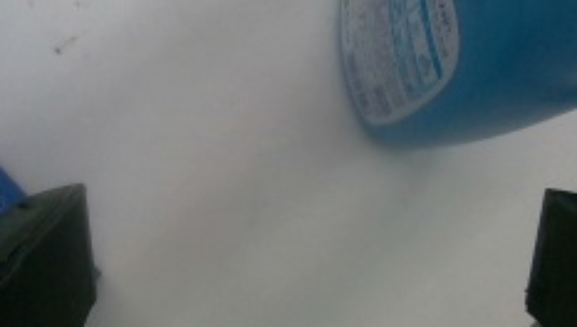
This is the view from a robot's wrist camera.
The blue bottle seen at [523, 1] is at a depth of 9.0 centimetres.
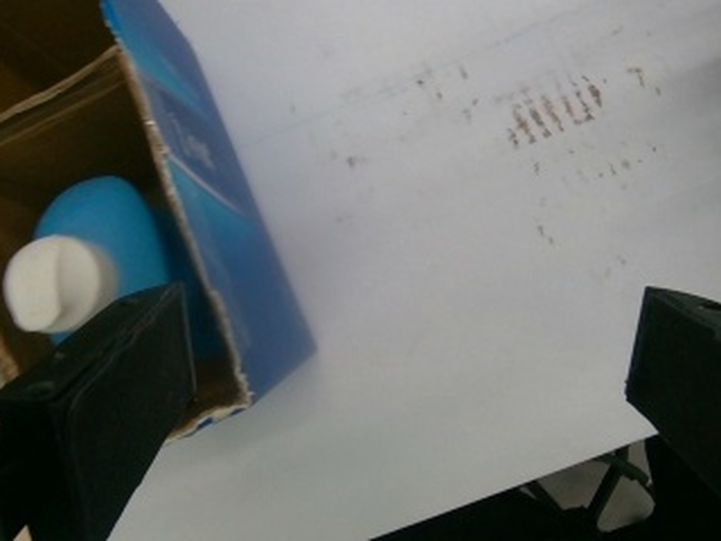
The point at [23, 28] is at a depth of 28.1 centimetres.
